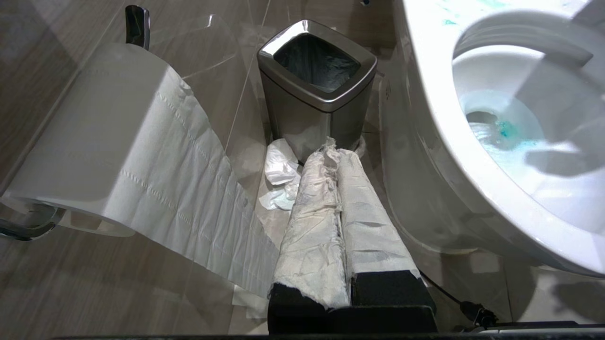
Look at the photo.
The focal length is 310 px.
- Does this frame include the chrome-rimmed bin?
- Yep
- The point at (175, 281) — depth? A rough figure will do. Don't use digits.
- Sixteen inches
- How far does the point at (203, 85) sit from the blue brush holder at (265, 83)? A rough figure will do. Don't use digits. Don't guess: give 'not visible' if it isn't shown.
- not visible
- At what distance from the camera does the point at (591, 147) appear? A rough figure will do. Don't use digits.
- Twenty inches
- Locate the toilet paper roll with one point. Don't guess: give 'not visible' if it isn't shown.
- (108, 141)
